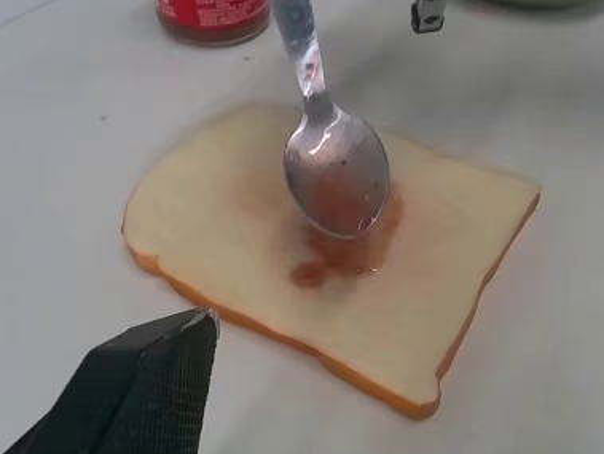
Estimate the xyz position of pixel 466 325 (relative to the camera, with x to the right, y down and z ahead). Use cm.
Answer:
(5.2, 3.2, 19.4)

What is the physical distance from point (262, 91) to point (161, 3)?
73 millimetres

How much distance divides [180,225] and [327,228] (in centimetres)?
6.3

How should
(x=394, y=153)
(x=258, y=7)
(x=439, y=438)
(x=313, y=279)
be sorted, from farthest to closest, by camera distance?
(x=258, y=7) → (x=394, y=153) → (x=313, y=279) → (x=439, y=438)

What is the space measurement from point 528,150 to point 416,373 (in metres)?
0.129

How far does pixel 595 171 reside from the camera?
0.823 ft

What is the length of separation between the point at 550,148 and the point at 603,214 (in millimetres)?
43

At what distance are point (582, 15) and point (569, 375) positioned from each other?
24.6 centimetres

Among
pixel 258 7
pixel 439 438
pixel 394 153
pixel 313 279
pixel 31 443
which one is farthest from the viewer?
pixel 258 7

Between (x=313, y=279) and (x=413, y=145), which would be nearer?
(x=313, y=279)

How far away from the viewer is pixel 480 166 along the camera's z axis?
244 millimetres

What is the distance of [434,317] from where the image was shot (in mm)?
194

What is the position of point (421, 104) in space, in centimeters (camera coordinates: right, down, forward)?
(5.5, -5.7, 28.9)

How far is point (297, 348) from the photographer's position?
195 millimetres

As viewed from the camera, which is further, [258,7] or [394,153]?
[258,7]

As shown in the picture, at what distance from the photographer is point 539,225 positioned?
230mm

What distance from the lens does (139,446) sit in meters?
0.071

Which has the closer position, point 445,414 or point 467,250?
point 445,414

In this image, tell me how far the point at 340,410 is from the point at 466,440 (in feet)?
0.122

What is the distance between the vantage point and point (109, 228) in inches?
9.44

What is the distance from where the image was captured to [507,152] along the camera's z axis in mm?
262

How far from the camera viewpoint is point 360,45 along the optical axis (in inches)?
12.87

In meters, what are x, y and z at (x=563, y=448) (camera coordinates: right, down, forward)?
(0.074, 0.063, 0.167)
